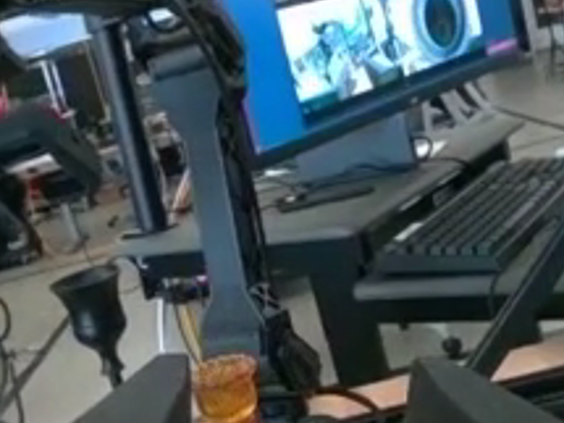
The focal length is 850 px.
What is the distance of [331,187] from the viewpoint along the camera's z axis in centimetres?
123.8

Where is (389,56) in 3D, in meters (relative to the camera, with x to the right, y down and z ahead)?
(0.134, -0.195, 1.094)

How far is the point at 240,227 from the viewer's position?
739 mm

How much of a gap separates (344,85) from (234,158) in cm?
32.9

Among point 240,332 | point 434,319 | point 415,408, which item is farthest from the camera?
point 434,319

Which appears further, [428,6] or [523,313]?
[428,6]

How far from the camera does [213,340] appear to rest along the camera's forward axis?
742mm

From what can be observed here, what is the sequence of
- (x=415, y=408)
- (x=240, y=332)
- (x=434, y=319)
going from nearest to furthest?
(x=415, y=408)
(x=240, y=332)
(x=434, y=319)

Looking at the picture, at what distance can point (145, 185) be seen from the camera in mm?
1236

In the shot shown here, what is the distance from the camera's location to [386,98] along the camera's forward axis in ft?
3.567

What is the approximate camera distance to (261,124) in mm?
948

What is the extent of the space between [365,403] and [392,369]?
0.664ft

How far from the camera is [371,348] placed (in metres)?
1.045

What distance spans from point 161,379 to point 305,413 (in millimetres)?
724

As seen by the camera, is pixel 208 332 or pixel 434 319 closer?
pixel 208 332

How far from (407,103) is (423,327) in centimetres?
29.1

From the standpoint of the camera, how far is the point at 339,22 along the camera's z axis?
1036mm

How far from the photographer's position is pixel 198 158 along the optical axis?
73.8 centimetres

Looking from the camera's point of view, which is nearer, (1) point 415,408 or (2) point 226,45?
(1) point 415,408

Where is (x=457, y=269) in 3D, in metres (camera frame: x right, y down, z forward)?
(0.190, 0.063, 0.941)

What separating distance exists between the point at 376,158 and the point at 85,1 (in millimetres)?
699

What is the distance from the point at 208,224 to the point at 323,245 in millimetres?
326

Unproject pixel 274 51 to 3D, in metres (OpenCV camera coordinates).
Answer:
(-0.011, -0.179, 0.965)
